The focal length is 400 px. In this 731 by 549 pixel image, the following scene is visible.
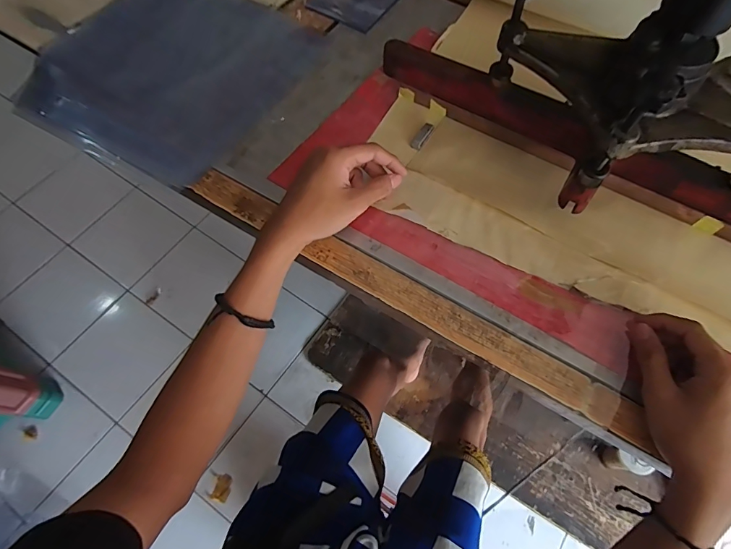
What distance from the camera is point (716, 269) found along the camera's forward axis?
368 millimetres

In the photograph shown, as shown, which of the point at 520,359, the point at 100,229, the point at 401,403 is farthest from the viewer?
the point at 100,229

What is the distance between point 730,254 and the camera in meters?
0.376

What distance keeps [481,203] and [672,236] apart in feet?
0.631

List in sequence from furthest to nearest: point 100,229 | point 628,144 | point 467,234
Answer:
point 100,229 → point 467,234 → point 628,144

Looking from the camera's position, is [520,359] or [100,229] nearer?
[520,359]

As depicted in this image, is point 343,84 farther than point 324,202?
Yes

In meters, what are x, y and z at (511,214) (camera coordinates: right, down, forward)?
(0.153, -0.061, 0.406)

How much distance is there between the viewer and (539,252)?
384 millimetres

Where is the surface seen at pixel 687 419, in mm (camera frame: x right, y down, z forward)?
(236, 105, 272)

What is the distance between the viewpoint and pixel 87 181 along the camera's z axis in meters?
1.678

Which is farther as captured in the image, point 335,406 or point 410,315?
point 335,406

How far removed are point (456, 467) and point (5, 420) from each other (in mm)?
1175

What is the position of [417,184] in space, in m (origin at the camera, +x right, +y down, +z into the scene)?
(0.057, -0.094, 0.423)

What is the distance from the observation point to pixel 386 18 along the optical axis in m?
0.548

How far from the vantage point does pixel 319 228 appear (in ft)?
1.217

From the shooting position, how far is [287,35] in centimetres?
53.5

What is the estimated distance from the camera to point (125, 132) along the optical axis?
460 mm

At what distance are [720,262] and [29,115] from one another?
0.763m

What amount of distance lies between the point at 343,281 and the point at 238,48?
344 millimetres

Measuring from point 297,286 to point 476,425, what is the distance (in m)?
0.738

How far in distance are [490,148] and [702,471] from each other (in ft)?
1.132

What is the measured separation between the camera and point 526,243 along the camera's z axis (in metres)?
0.390
